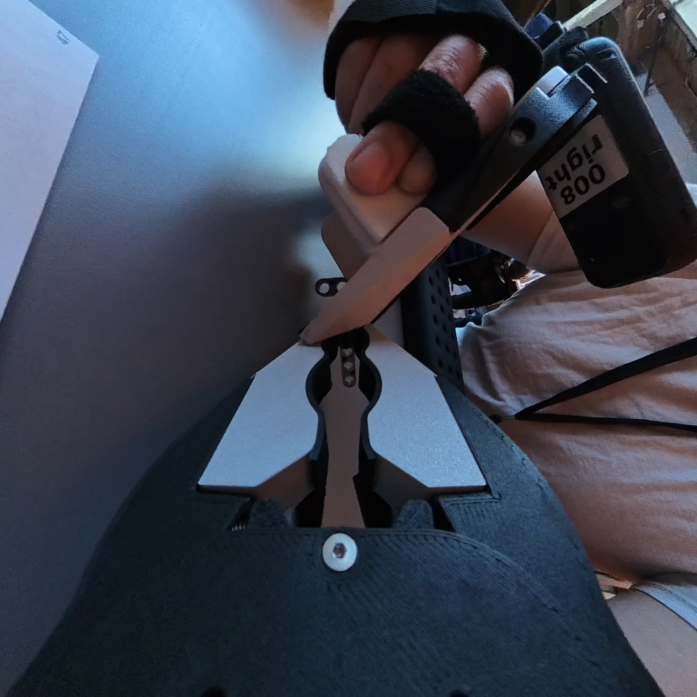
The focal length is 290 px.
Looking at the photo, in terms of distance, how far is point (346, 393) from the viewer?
6.89 inches

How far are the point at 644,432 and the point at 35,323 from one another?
0.42 meters

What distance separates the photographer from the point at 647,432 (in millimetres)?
275

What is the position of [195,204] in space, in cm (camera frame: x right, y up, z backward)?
(-6.3, 6.0, -12.1)

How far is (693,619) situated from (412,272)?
1.124 ft

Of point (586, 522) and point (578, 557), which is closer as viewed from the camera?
point (578, 557)

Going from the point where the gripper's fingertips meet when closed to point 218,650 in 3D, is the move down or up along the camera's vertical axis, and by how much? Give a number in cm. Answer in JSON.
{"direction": "down", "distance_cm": 5.6}

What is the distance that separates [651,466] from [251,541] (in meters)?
0.37

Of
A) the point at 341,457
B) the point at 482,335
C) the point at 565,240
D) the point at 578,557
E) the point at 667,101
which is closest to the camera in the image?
the point at 578,557

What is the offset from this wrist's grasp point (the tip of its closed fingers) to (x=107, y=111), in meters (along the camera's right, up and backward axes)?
(-0.083, 0.068, 0.052)

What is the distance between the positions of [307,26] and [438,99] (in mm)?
246

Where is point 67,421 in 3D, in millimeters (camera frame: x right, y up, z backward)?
(-73, -19, -76)

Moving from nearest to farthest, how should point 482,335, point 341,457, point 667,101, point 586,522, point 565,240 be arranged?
point 341,457
point 586,522
point 565,240
point 482,335
point 667,101

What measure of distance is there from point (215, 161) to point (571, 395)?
364 millimetres

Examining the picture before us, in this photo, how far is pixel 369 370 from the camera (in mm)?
100

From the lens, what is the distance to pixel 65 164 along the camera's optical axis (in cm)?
8.8

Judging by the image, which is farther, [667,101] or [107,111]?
[667,101]

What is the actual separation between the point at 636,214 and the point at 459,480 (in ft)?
0.50

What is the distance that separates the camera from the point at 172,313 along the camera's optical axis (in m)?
0.10

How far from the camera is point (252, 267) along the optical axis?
138mm

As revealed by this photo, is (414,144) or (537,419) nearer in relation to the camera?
(414,144)

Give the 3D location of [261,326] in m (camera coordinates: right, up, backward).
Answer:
(-0.040, 0.010, -0.135)

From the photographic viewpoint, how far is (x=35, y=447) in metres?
0.07

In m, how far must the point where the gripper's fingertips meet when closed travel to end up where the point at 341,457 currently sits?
0.07

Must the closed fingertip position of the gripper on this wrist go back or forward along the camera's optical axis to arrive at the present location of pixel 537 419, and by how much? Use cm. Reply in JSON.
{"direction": "forward", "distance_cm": 17.2}

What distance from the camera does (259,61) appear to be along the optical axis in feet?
0.59

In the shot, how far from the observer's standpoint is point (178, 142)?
0.397 feet
